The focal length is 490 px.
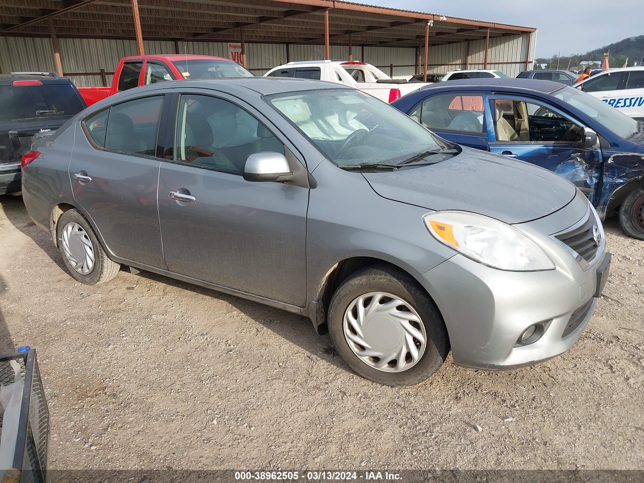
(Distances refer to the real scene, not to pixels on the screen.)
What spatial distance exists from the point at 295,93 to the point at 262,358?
5.83 ft

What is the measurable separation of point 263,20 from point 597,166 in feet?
51.8

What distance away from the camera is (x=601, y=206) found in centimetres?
501

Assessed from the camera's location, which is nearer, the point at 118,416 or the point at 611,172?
the point at 118,416

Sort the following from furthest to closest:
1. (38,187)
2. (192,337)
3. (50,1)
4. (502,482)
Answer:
(50,1), (38,187), (192,337), (502,482)

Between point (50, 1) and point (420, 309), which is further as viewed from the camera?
point (50, 1)

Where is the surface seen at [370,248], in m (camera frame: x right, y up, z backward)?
(0.25, -0.04, -2.58)

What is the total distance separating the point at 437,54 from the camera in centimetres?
3400

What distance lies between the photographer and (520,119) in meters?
5.40

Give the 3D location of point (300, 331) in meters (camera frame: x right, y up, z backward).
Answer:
(-0.15, -0.64, -3.50)

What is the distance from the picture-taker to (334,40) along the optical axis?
87.6ft

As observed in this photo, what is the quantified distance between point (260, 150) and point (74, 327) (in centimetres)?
199

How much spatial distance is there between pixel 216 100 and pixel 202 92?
143 mm

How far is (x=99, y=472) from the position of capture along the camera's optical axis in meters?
2.33

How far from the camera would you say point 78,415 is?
272 centimetres

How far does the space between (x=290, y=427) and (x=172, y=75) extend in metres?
7.53

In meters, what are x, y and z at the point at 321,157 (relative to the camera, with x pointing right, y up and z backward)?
(0.00, 0.49, -2.86)

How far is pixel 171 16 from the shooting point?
17156 millimetres

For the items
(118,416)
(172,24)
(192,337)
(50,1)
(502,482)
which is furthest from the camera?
(172,24)

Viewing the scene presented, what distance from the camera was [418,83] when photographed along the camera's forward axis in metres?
13.9

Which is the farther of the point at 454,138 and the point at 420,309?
the point at 454,138

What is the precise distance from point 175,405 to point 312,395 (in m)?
0.77

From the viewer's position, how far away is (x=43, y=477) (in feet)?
6.04
